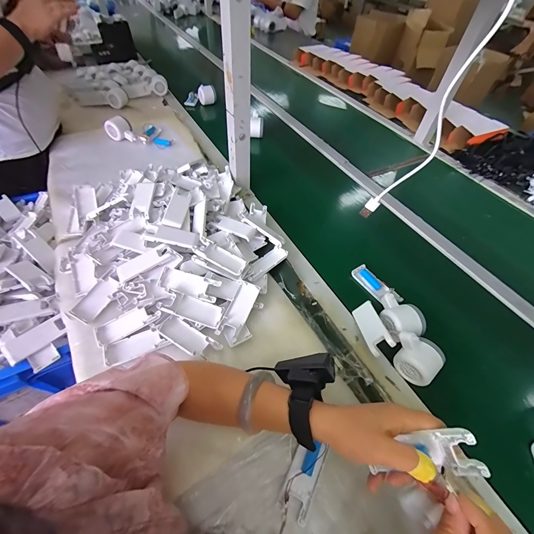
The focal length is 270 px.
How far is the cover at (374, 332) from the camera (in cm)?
46.5
